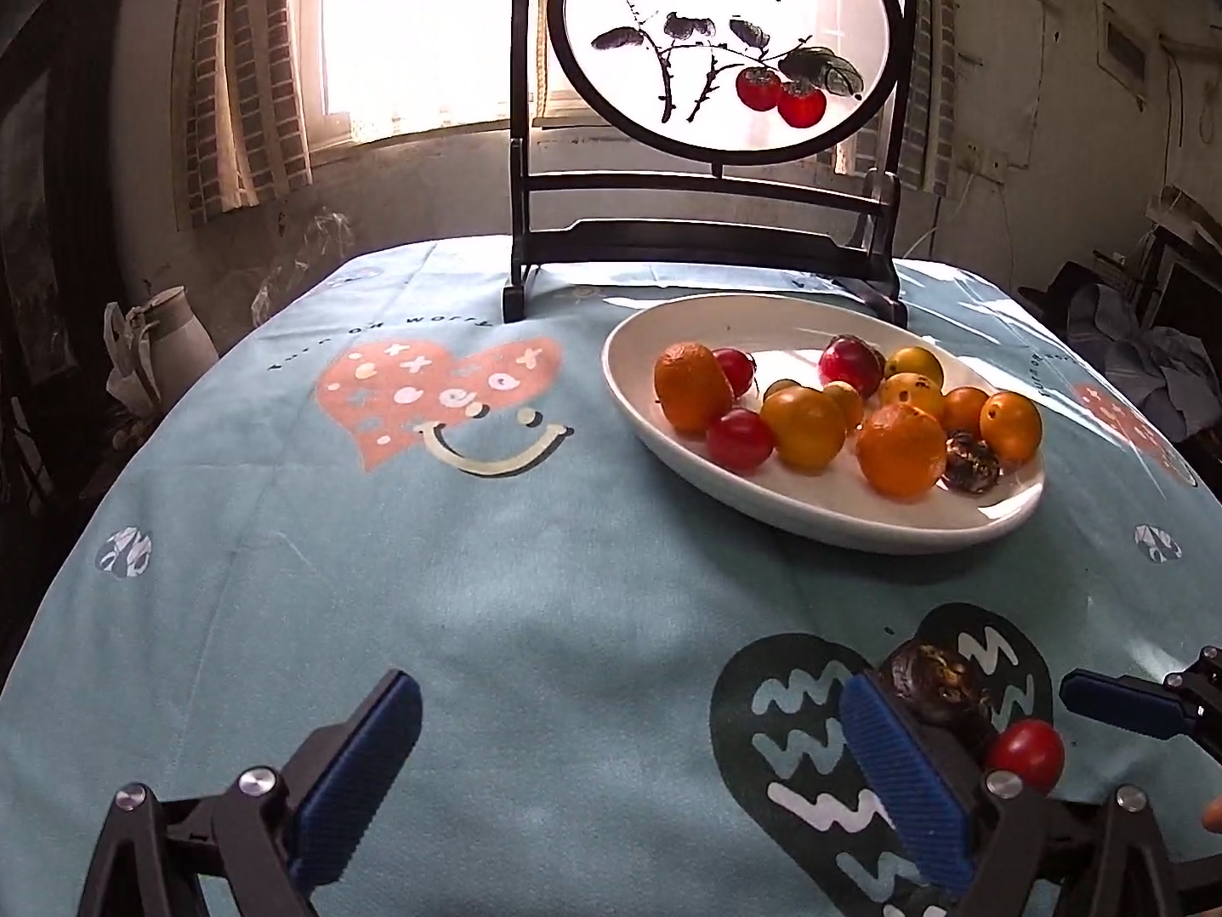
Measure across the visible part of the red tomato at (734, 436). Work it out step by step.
Physical span ≈ 2.7 cm
Edge pixels: (721, 418), (757, 466)
Apparent span = √((757 - 721)² + (466 - 418)²) = 60 px
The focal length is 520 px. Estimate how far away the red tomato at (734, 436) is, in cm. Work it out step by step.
Depth = focal length · physical span / apparent span = 520 · 2.7 / 60 = 23.4 cm
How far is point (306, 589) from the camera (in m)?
0.18
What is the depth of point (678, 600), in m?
0.19
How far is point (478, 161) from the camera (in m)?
0.82
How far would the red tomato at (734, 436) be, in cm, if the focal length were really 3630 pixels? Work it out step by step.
Depth = focal length · physical span / apparent span = 3630 · 2.7 / 60 = 163.3 cm
